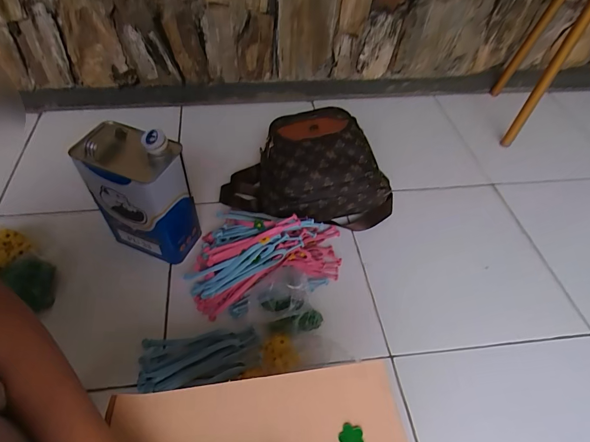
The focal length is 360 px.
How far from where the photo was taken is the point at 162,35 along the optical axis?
88.6 cm

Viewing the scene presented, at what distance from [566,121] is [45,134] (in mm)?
1648

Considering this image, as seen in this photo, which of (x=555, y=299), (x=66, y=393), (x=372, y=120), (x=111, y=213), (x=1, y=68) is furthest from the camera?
(x=372, y=120)

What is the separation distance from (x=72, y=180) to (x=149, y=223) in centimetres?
55.3

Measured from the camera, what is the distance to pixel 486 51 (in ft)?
3.499

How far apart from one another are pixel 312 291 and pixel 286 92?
0.630 m

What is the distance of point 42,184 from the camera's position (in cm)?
99.4

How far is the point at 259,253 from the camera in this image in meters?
0.662

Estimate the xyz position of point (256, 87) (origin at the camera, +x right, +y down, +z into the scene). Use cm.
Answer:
(-11.4, -38.5, 103.1)

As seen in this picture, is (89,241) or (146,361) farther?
(89,241)

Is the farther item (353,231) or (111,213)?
(353,231)

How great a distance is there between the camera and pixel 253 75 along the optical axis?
3.322ft

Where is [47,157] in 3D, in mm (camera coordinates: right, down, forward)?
(-702, -180, 974)

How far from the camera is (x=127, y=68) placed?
0.927 meters

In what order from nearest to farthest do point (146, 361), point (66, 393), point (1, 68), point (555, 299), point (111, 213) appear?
1. point (66, 393)
2. point (146, 361)
3. point (111, 213)
4. point (555, 299)
5. point (1, 68)

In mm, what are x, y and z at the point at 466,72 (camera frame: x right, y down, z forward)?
(508, -443, 1104)

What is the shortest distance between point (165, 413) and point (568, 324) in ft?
2.374

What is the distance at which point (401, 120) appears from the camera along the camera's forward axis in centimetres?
117.1

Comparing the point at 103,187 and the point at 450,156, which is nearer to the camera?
the point at 103,187

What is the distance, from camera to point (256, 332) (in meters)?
0.613

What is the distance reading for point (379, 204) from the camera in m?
0.796

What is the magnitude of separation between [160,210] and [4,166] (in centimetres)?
71.5

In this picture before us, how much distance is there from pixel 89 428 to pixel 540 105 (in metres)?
1.513
